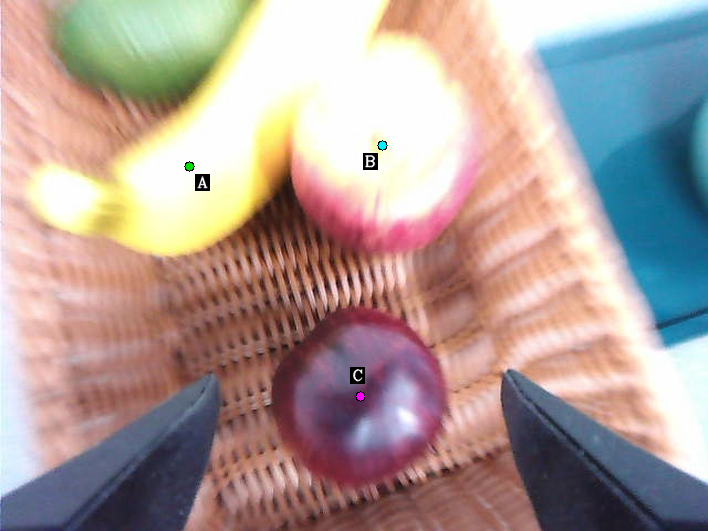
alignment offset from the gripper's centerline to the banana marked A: Left by 6.1cm, up by 4.2cm
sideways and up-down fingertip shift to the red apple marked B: Right by 0.6cm, up by 5.0cm
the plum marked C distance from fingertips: 3.3cm
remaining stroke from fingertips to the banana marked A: 7.0cm
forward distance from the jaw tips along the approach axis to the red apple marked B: 6.8cm
